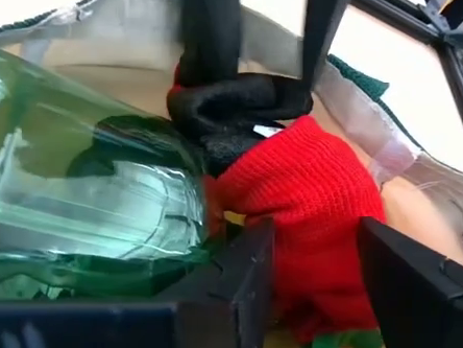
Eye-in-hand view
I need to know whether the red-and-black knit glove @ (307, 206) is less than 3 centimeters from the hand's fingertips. yep
